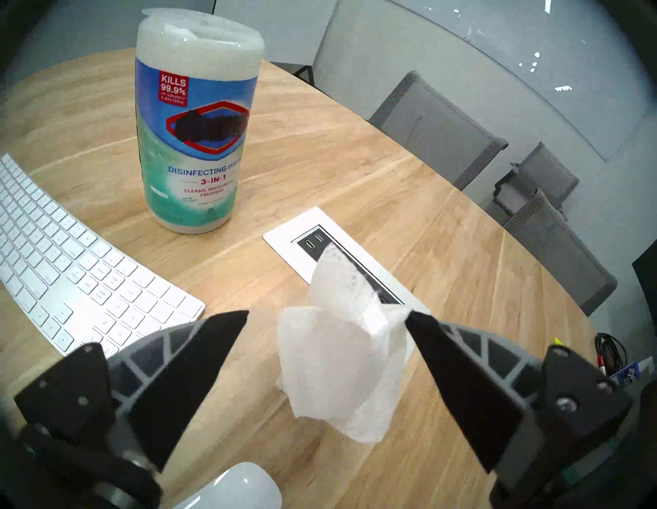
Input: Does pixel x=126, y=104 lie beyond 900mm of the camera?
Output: No
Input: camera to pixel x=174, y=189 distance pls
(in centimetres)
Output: Roughly 23.5cm.
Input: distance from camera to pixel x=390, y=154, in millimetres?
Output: Estimated at 667mm.
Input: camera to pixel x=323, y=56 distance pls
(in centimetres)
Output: Roughly 230.2cm.
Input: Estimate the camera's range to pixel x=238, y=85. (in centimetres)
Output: I'd say 18.6cm.
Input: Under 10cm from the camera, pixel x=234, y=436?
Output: No
